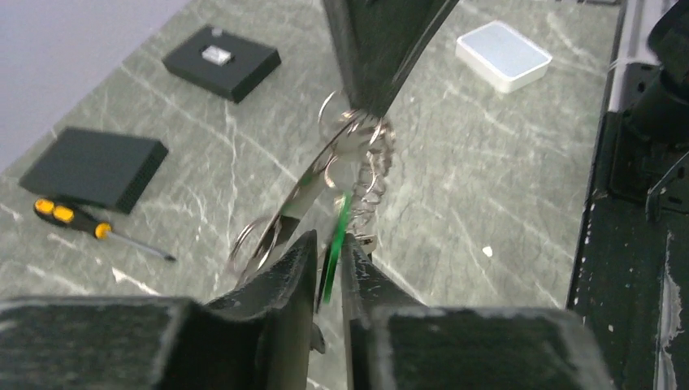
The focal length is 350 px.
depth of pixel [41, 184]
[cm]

Along the camera's viewing axis, pixel [41, 184] is 43 centimeters out.

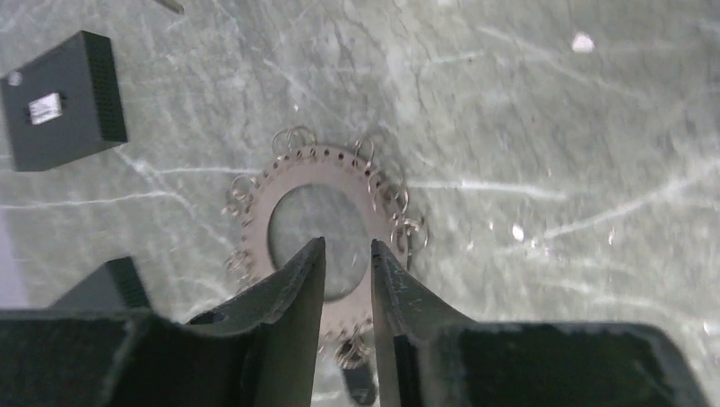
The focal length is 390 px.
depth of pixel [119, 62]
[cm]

Along the camera's viewing axis, pixel [119, 62] is 36 centimeters out.

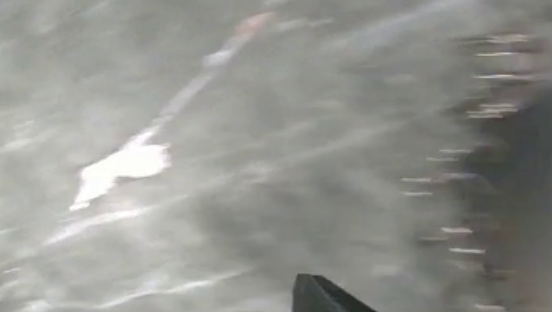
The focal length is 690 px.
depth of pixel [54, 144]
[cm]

Along the camera's viewing axis, pixel [54, 144] is 23 centimeters out.

